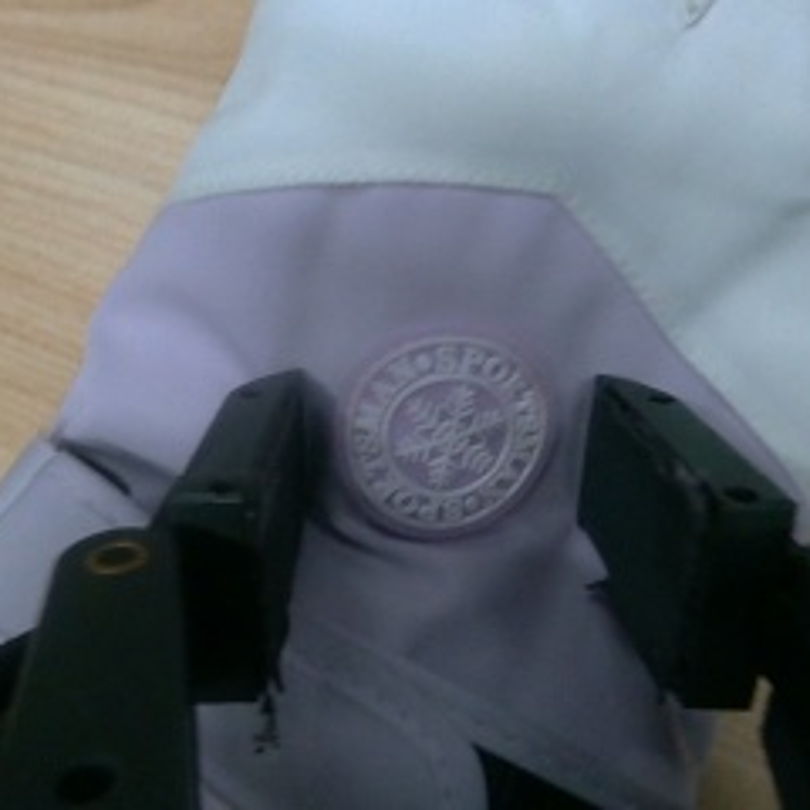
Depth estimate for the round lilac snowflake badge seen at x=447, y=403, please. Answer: About 9.0 cm
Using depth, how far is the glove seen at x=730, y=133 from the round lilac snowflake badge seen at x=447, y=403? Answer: About 5.2 cm
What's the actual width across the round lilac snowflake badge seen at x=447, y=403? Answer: About 2.6 cm
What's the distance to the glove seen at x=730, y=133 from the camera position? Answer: About 9.5 cm
